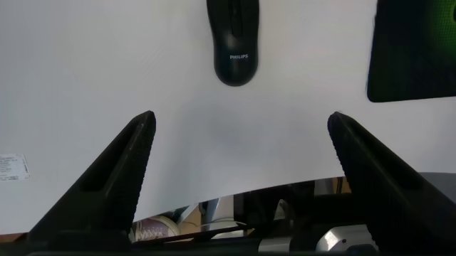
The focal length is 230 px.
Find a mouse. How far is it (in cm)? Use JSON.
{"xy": [234, 43], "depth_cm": 25.5}
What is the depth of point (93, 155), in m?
0.311
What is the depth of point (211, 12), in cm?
25.4
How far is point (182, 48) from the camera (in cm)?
28.4
